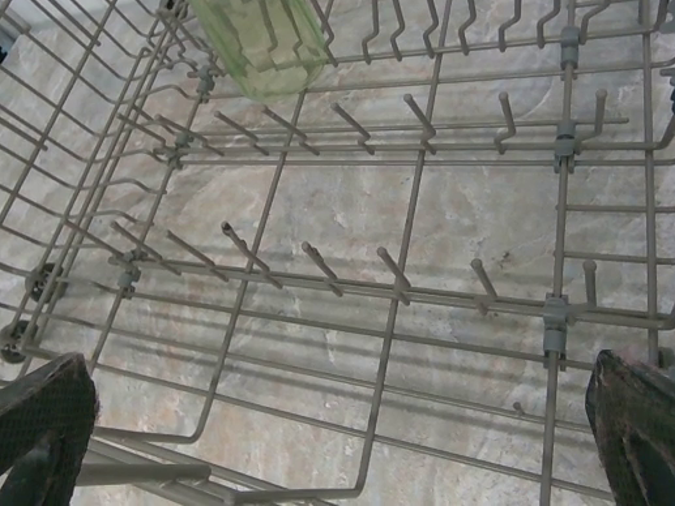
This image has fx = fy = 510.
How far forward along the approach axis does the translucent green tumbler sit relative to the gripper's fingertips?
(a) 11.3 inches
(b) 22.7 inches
a
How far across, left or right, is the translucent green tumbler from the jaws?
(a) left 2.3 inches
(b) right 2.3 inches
a
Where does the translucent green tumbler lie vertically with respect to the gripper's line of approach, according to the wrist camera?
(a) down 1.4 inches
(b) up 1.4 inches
b
